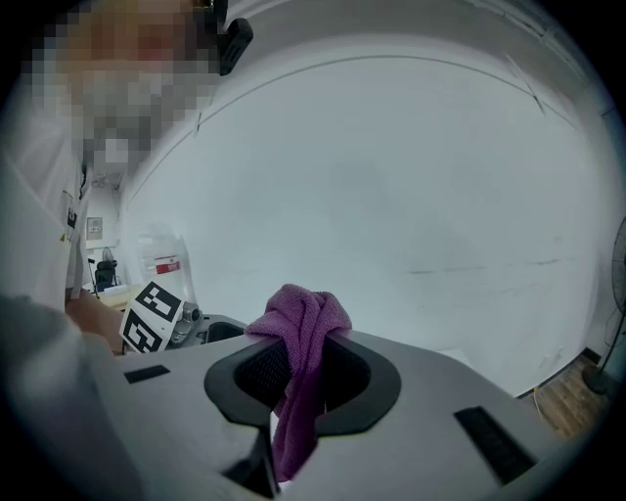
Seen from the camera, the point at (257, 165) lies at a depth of 24.2 inches.
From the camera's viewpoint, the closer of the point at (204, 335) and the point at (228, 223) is the point at (204, 335).
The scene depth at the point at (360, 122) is 18.6 inches.
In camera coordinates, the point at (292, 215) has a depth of 22.9 inches.
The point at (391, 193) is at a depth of 18.5 inches.
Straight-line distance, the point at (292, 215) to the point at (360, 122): 18.7 inches.
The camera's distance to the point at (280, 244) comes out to 23.9 inches.
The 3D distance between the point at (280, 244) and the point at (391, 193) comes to 18.6 inches.
